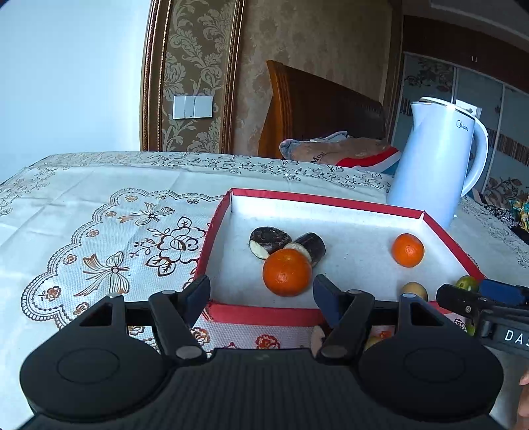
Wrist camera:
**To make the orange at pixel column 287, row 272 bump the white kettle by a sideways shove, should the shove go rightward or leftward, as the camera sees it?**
rightward

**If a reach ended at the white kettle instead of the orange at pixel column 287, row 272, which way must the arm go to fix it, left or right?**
left

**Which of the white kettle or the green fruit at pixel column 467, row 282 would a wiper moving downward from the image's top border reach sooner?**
the white kettle

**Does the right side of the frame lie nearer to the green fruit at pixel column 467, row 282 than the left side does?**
yes

